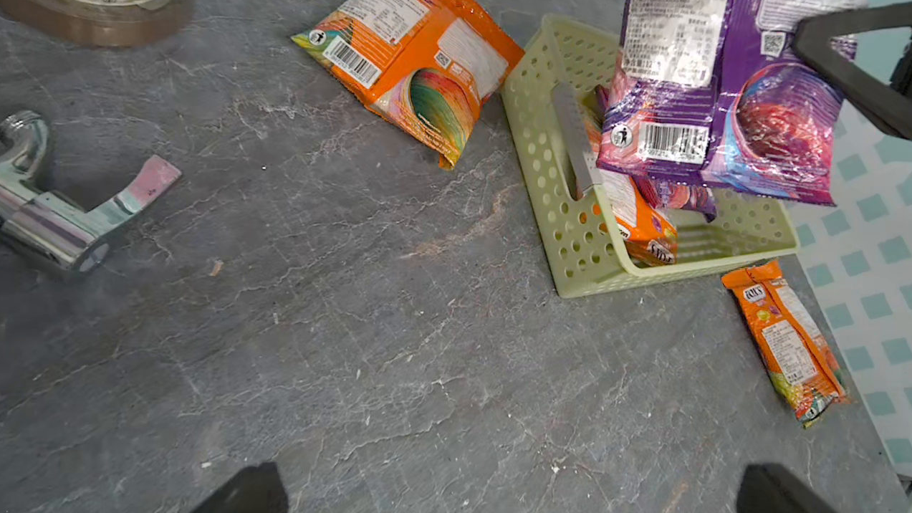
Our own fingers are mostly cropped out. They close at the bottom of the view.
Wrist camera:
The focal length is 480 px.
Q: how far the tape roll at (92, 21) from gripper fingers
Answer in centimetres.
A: 30.3 cm.
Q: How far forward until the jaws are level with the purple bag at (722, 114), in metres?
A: 0.185 m.
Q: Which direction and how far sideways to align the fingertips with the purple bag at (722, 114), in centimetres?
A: Right 11.4 cm.
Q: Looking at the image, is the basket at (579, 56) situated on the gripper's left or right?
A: Right.
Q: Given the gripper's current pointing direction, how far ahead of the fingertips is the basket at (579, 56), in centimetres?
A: 39.9 cm.
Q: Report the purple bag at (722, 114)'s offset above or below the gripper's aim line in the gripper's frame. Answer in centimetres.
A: Up 2.3 cm.
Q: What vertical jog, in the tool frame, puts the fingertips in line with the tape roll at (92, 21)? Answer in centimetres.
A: Up 6.4 cm.
